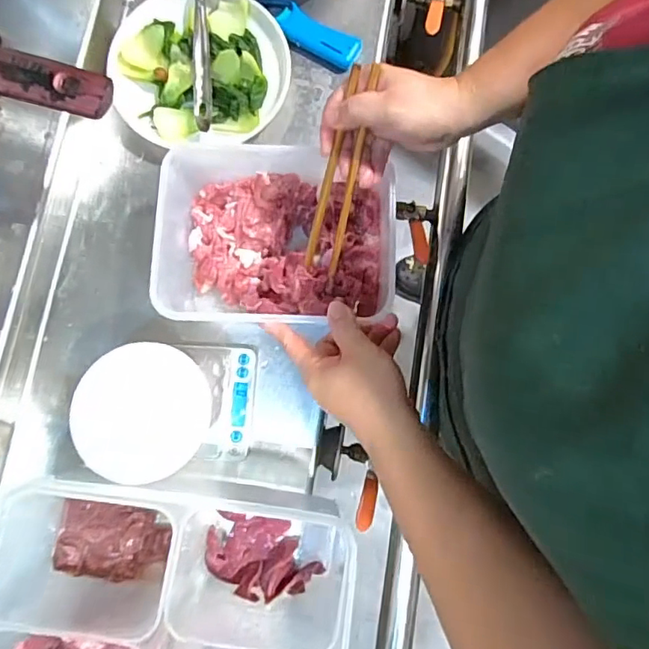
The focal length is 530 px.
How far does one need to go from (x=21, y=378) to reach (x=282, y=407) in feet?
0.84

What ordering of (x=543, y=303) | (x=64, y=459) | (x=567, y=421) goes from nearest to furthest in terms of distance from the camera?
1. (x=567, y=421)
2. (x=543, y=303)
3. (x=64, y=459)

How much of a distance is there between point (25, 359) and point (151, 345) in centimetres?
16.9

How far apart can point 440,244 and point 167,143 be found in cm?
32.8

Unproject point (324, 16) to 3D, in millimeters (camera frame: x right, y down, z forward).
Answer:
(2, -360, 571)

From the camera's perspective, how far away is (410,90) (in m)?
0.37

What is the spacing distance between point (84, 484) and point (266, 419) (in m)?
0.16

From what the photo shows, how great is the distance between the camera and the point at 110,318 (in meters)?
0.54

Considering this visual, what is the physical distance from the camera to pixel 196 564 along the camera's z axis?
54.1 cm

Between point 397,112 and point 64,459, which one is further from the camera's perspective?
point 64,459

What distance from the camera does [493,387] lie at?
218mm

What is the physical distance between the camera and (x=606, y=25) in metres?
0.22

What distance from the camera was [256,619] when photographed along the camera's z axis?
1.674ft

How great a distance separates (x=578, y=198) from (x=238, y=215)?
0.37 metres

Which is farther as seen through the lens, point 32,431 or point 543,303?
point 32,431

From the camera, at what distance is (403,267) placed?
122.2 cm

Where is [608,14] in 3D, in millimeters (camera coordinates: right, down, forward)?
(135, -148, 226)

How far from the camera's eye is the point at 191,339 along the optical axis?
1.777ft

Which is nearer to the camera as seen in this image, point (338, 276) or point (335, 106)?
point (335, 106)

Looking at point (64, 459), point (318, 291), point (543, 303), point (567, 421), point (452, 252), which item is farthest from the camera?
point (452, 252)

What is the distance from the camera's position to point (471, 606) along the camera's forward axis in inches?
12.00

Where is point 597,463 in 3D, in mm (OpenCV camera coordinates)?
(90, 44, 175)

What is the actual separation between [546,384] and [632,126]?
0.11 meters
